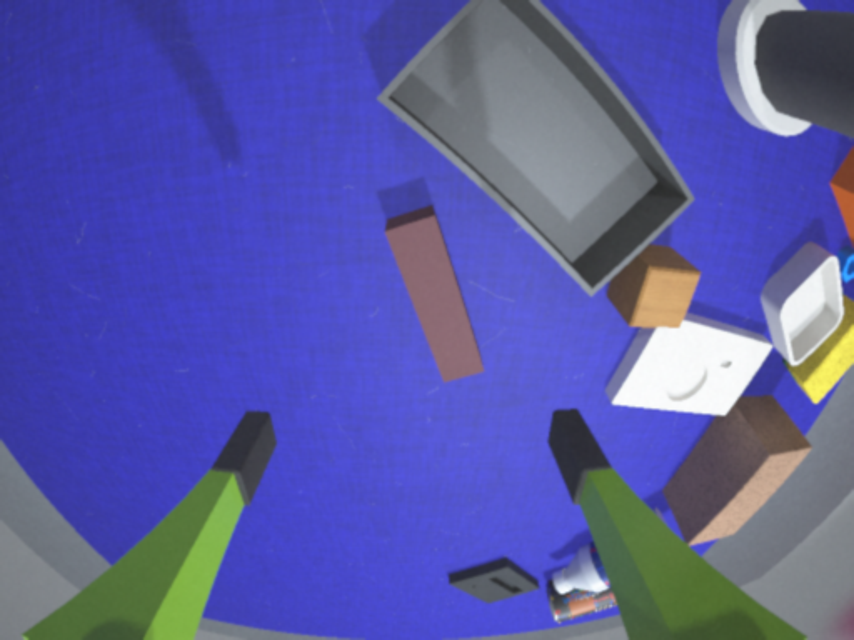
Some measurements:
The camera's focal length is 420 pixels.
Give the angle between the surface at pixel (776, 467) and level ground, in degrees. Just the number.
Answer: 0
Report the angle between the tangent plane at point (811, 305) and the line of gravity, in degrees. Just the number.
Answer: 89
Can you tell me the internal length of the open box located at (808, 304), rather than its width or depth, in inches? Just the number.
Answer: 3.2
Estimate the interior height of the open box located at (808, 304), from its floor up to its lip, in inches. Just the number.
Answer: 0.9
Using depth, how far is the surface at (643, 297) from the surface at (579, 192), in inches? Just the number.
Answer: 2.6
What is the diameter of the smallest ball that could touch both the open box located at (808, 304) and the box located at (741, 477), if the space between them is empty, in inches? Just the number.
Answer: 2.2
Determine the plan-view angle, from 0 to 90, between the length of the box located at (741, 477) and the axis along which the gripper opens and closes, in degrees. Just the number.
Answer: 83
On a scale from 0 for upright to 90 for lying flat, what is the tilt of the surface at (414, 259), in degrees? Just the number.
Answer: 90
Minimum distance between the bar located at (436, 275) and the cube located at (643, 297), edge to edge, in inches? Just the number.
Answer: 3.4
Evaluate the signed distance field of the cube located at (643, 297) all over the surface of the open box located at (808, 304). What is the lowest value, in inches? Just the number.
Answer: 4.2
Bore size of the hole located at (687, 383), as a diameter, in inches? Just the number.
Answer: 1.5
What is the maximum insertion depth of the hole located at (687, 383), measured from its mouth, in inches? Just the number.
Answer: 0.2
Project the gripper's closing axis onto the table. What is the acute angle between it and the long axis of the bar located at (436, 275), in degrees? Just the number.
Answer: 72
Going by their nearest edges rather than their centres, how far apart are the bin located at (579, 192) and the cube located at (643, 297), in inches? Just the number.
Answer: 0.4
